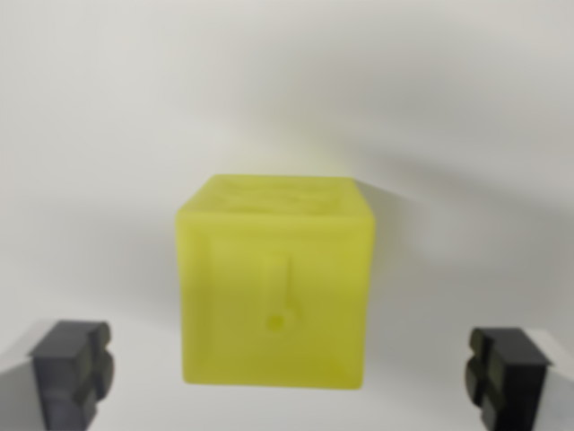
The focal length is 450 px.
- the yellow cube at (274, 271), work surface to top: 55 millimeters
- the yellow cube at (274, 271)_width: 50 millimeters
